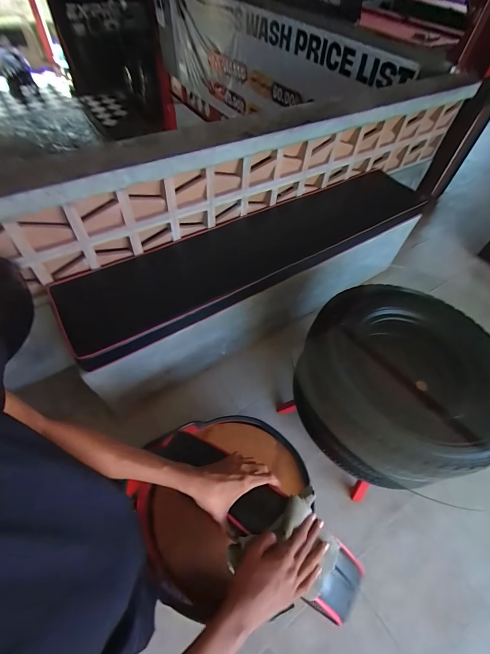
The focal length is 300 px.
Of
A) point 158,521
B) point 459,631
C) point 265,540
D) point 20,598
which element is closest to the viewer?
point 20,598

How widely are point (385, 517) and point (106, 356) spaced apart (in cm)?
139.5

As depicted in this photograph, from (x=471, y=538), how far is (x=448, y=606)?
0.296 meters

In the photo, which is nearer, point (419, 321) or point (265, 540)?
point (265, 540)

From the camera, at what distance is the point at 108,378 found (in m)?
1.234

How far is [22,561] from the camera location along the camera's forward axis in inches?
8.92

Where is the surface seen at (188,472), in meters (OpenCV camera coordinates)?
(-0.095, 0.246, 0.494)

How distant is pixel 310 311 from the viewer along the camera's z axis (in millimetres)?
1939

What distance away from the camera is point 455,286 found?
7.057ft

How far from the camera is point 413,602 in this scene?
3.758ft

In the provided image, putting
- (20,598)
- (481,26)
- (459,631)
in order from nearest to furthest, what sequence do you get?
1. (20,598)
2. (459,631)
3. (481,26)

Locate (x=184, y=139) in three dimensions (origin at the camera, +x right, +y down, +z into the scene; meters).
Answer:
(-0.226, -0.702, 1.150)

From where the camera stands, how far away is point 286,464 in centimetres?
109.3

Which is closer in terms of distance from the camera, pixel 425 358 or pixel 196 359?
pixel 425 358

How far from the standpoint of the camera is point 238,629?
385 millimetres

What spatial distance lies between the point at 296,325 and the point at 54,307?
4.177 ft

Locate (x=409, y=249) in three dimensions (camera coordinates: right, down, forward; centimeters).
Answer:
(128.5, -60.3, 235.2)

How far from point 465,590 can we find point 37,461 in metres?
1.703

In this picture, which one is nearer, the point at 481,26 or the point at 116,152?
the point at 116,152

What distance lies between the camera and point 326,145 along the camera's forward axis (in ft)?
5.350

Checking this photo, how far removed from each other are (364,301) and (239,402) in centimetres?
81.8

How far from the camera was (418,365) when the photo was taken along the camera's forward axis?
4.108ft

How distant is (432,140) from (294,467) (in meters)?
2.357
